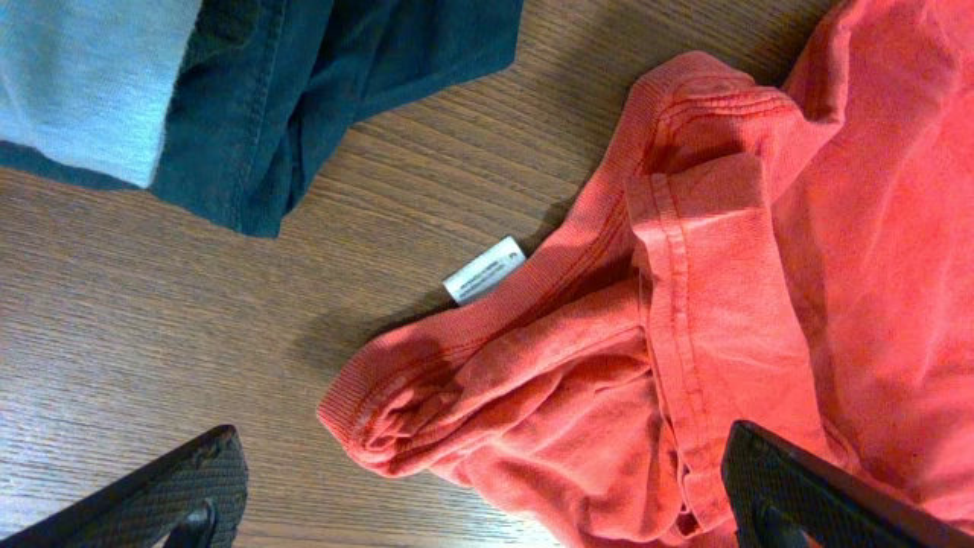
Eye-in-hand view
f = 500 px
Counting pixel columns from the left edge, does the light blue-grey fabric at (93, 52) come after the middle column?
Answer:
No.
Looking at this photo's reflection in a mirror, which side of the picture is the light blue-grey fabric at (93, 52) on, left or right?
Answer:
Right.
